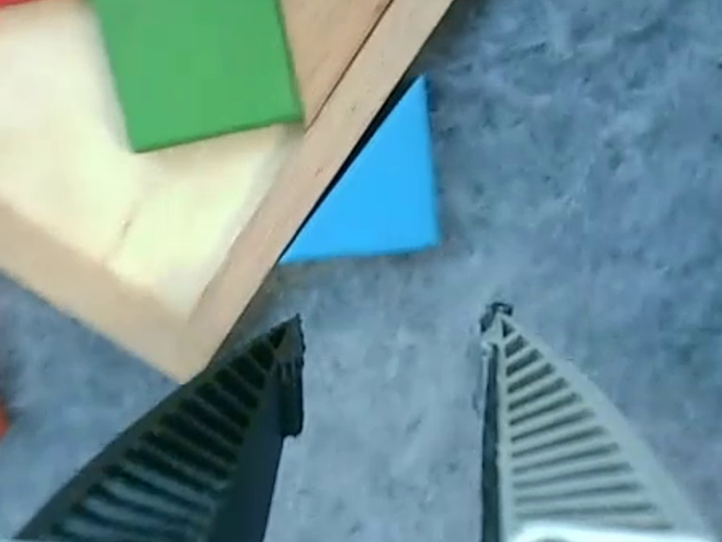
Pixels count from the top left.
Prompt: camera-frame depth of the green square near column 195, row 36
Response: I'd say 5.6 inches.

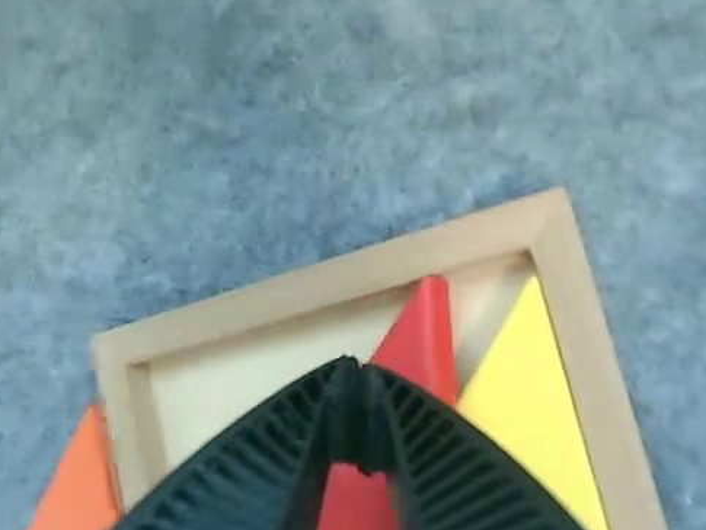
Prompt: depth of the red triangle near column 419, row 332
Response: I'd say 5.3 inches.

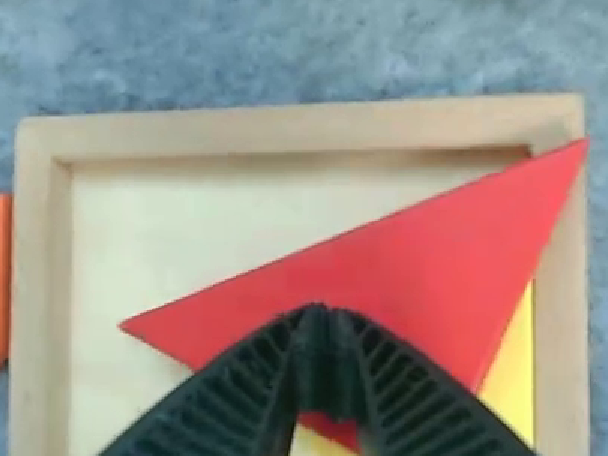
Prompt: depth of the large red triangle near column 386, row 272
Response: I'd say 4.9 inches.

